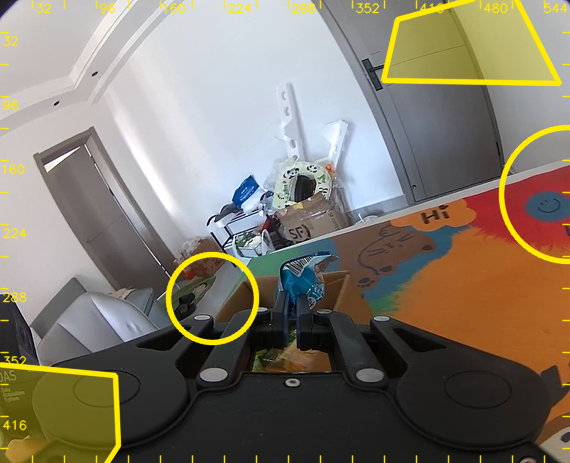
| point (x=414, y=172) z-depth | 5.7 feet. |
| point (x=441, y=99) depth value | 4.6 feet. |
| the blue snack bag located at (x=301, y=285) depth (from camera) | 0.4 feet. |
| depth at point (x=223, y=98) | 6.0 feet. |
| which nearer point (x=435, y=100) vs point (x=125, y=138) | Point (x=435, y=100). |
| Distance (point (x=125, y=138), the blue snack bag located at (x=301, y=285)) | 9.5 feet. |
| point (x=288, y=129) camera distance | 5.7 feet. |
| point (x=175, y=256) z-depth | 9.1 feet. |
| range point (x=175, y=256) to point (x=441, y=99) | 9.6 feet. |
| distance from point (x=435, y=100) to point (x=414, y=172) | 1.8 feet. |
